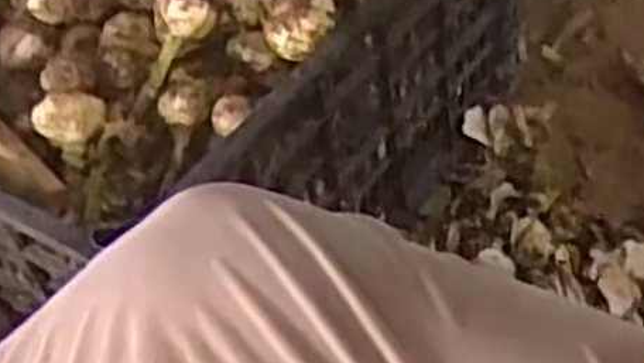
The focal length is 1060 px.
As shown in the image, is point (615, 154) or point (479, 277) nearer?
point (479, 277)

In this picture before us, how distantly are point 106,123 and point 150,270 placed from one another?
185 mm

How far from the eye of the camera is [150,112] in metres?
0.667

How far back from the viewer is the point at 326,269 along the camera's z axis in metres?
0.468

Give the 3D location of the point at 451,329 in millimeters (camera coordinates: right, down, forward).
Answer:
(55, 62, 449)

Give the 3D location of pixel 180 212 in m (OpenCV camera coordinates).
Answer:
(-0.066, 0.014, 0.506)

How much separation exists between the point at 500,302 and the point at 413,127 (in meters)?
0.389

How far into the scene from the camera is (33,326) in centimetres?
53.1

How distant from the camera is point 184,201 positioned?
1.675 ft

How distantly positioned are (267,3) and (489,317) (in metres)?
0.307

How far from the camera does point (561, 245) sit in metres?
0.792

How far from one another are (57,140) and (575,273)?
1.237ft

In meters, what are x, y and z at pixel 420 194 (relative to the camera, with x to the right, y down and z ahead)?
(0.081, 0.010, 0.865)

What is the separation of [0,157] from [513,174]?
41.4cm

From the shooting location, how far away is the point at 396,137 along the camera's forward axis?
84.9 cm

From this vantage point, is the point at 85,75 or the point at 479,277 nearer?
the point at 479,277

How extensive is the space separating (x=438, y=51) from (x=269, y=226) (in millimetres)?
404

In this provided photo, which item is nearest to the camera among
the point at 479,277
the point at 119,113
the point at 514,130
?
the point at 479,277

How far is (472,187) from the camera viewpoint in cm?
87.1

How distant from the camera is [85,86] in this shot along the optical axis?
66.7cm

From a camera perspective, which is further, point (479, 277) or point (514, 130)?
point (514, 130)

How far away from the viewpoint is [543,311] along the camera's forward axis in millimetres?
476

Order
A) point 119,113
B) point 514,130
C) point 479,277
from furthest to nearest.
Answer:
point 514,130 > point 119,113 > point 479,277
